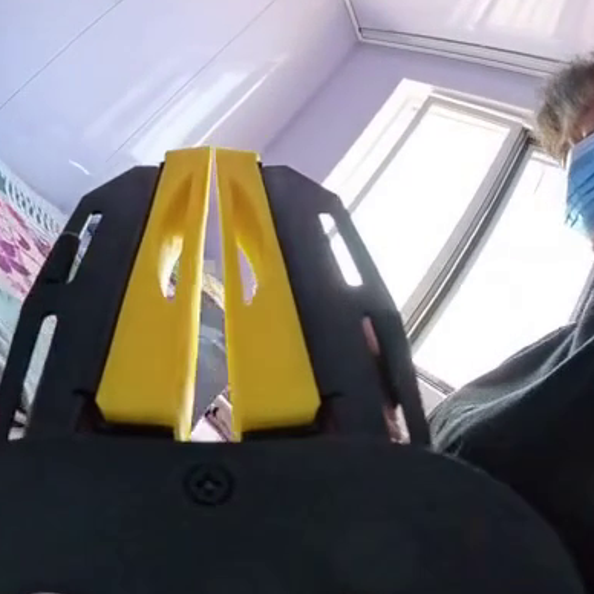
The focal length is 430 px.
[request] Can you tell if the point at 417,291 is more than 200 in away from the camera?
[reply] Nope
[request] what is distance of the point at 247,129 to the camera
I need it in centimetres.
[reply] 245.2 cm
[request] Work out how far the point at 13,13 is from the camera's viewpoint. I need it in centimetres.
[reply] 119.1 cm
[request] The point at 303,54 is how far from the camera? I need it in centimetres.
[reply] 246.5 cm
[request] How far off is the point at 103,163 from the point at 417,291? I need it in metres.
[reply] 1.682 m
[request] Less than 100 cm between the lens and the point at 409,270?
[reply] Nope
